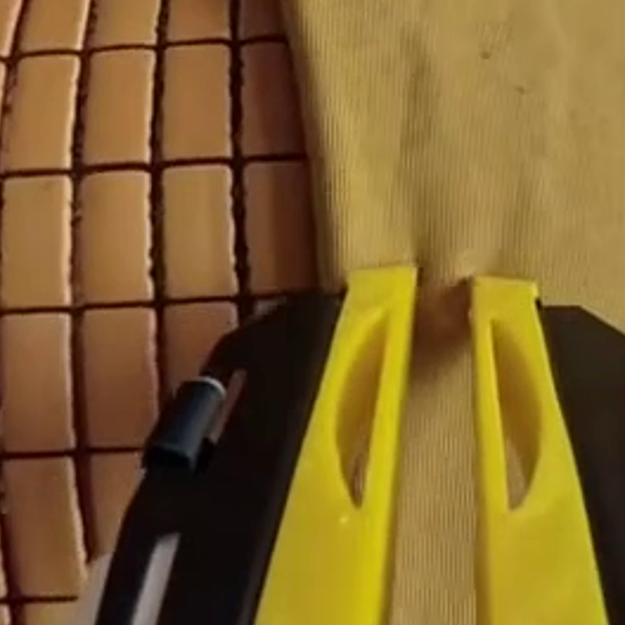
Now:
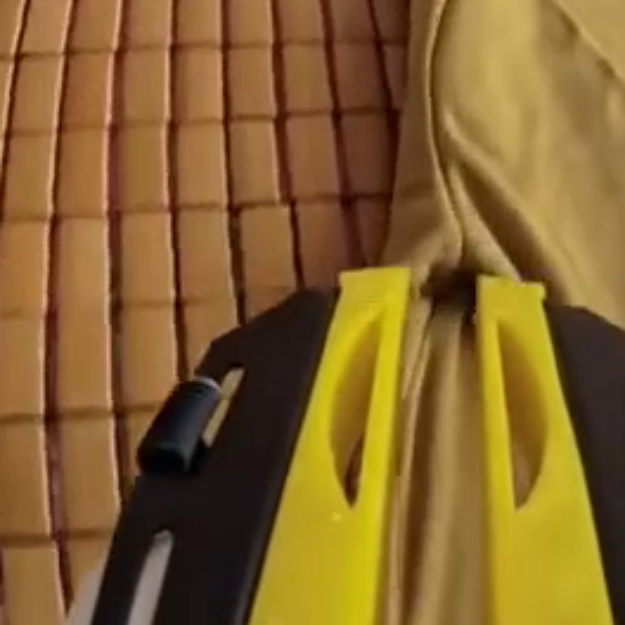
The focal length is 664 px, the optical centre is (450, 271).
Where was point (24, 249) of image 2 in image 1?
out of view
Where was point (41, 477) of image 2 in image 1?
out of view
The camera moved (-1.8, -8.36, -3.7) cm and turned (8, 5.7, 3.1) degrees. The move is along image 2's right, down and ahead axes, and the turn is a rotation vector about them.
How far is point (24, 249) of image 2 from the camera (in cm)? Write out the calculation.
In image 1: out of view, so can't triangulate
Estimated depth ~ 22.9 cm
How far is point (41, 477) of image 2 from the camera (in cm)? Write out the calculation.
In image 1: out of view, so can't triangulate
Estimated depth ~ 19.9 cm
